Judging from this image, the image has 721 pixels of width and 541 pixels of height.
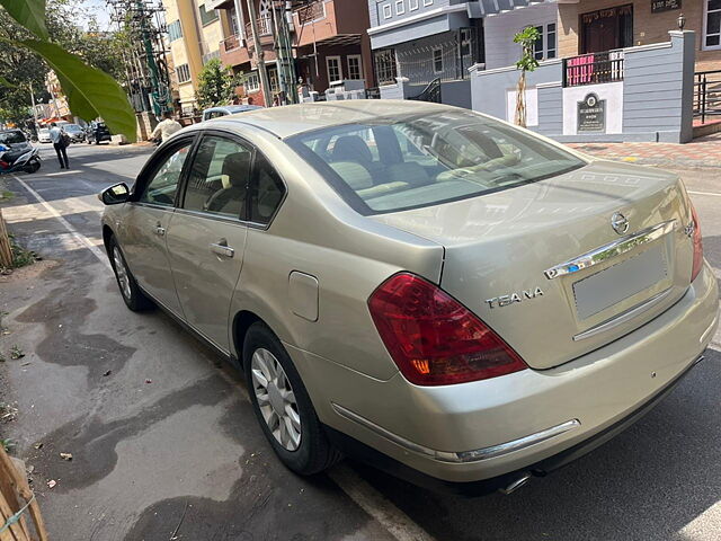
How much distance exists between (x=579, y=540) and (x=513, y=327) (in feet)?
3.21

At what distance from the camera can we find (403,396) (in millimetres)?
2020

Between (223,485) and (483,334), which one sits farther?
(223,485)

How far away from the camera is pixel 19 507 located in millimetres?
1814

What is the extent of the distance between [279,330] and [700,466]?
1977 millimetres

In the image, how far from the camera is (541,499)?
2.56m

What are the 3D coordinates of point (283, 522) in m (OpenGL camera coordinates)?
(-0.34, -1.10, -2.59)

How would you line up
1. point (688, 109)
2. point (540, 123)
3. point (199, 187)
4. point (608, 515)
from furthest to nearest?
point (540, 123) > point (688, 109) > point (199, 187) > point (608, 515)

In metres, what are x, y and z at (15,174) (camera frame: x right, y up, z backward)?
(-13.91, 3.88, -23.83)

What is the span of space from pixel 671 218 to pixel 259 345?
1.92 m

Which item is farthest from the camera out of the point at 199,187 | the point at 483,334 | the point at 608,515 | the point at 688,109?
the point at 688,109

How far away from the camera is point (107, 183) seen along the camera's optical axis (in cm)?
1706

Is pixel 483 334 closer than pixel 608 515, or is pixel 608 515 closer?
pixel 483 334

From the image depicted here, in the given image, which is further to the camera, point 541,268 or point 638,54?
point 638,54

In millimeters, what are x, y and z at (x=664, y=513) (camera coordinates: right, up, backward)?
(1232, -985, -2400)

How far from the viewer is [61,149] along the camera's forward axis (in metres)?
23.4

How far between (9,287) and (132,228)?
3248 millimetres

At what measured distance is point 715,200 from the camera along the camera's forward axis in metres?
7.59

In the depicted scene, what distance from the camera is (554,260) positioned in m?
2.05

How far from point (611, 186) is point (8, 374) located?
4.38 m

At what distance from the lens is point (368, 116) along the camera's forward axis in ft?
10.5

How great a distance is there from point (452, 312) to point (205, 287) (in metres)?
1.84

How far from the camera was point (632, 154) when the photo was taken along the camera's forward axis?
36.5 feet
